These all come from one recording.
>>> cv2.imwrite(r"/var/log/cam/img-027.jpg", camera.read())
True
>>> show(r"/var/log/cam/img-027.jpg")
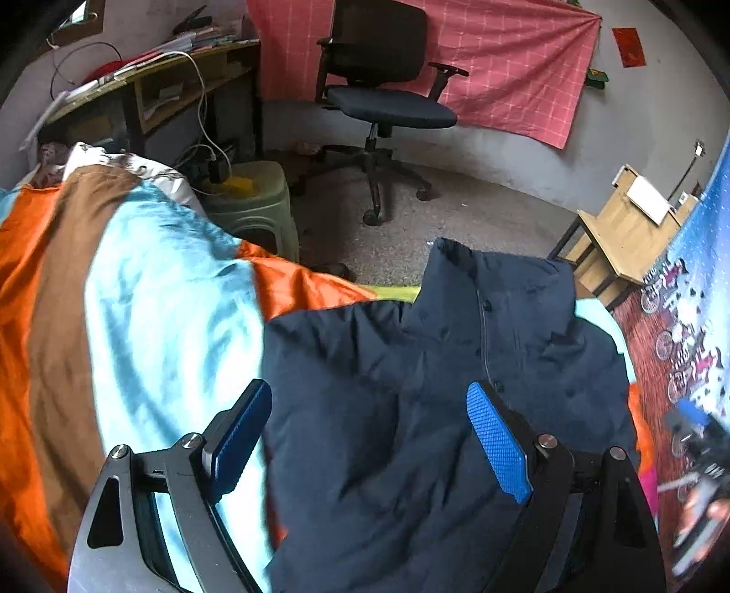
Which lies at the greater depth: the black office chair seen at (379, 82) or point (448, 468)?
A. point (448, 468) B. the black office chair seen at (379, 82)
B
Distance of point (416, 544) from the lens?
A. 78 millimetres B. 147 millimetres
B
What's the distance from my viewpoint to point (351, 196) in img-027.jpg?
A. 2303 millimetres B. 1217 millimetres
B
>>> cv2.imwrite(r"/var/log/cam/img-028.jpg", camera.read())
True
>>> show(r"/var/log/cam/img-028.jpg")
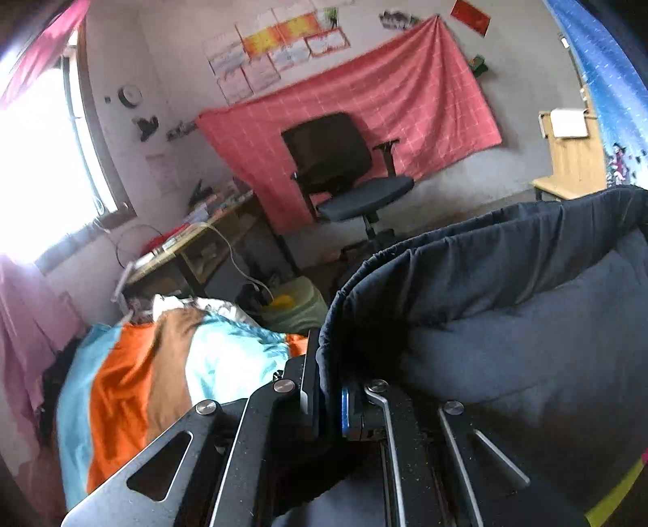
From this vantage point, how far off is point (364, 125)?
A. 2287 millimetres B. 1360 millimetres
B
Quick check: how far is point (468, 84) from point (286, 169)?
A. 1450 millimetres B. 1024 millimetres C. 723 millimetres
A
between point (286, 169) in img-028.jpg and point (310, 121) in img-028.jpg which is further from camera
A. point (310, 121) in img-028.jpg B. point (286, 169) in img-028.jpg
B
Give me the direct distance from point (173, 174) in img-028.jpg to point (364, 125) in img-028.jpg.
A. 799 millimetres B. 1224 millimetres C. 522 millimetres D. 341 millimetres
B
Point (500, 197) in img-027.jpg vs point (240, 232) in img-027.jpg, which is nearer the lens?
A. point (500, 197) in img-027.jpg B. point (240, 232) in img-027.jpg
B
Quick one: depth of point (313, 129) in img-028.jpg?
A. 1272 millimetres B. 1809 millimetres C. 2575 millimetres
A
